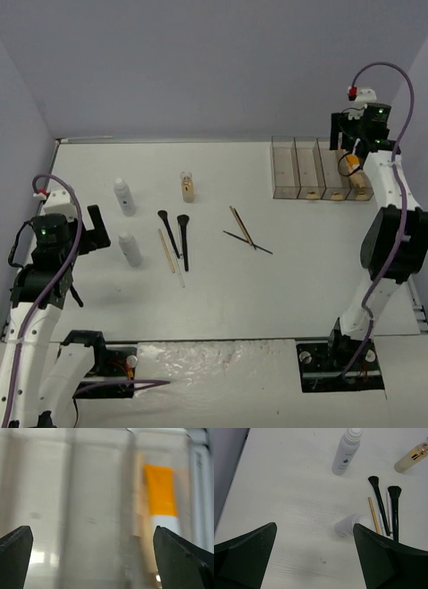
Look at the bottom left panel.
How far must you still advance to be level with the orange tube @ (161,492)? That'd be 15.1 cm.
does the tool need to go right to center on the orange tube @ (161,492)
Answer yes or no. Yes
